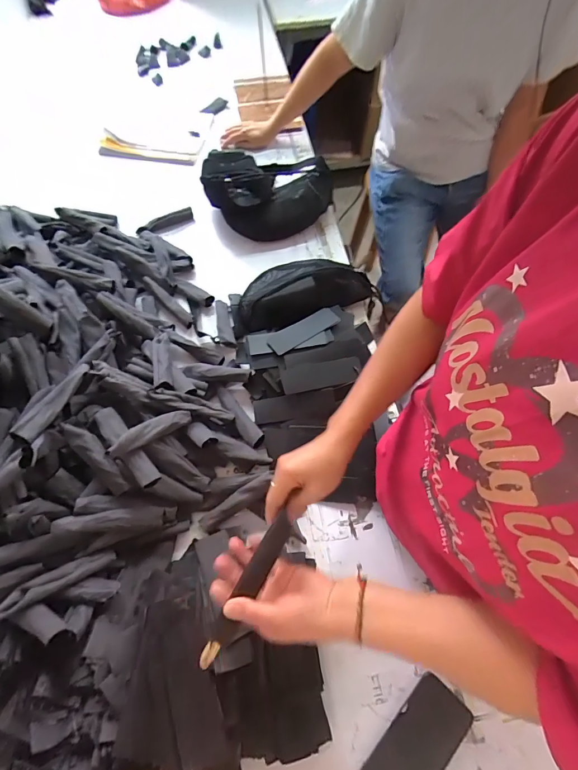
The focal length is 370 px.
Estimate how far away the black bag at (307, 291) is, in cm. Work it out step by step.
Endpoints: (237, 315), (365, 273)
Physical size: about 28.9 cm
Size in pixels = sqrt((365 - 237)^2 + (315 - 273)^2) = 135 px
Distance = focal length * physical size / size in pixels = 370 * 28.9 / 135 = 79.2 cm
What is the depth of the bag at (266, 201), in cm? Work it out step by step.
Endpoints: (202, 187), (333, 187)
Physical size: about 32.2 cm
Size in pixels = 333 - 202 = 131 px
Distance = focal length * physical size / size in pixels = 370 * 32.2 / 131 = 90.9 cm
